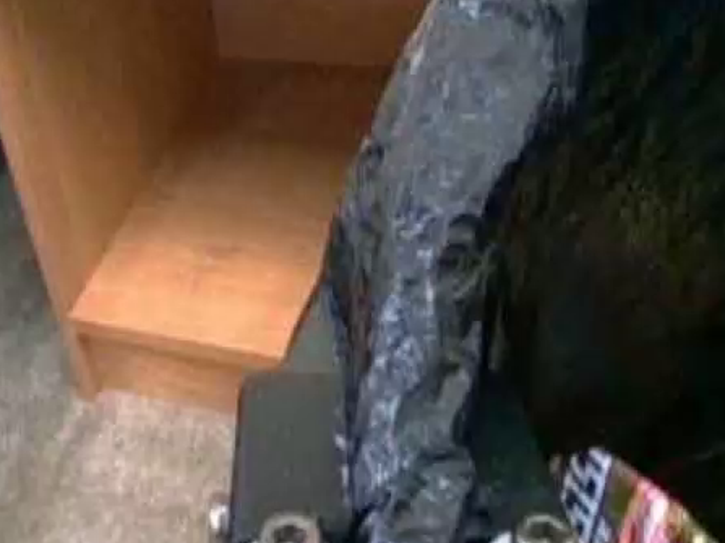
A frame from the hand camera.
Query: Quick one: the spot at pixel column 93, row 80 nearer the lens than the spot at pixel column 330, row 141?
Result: Yes.
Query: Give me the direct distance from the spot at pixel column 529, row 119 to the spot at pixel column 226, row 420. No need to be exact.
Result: Roughly 20 in.
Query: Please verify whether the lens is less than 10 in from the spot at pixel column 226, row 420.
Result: No.
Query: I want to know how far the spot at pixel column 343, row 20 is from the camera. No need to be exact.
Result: Roughly 30 in.
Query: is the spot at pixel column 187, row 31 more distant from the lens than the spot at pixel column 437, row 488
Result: Yes.
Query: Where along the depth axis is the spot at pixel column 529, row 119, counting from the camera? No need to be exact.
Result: Roughly 4 in.
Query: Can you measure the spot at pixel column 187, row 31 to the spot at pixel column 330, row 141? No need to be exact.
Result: Roughly 6 in.
